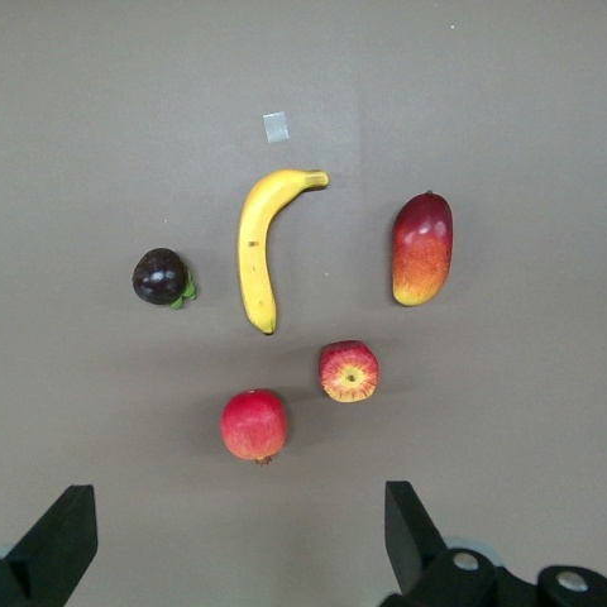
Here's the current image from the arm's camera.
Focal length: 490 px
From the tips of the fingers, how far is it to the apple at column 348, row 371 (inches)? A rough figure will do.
15 in.
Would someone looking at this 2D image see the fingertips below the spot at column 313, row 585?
No.
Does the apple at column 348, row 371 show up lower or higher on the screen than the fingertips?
Higher.
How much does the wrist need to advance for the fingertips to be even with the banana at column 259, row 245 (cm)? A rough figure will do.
38 cm.
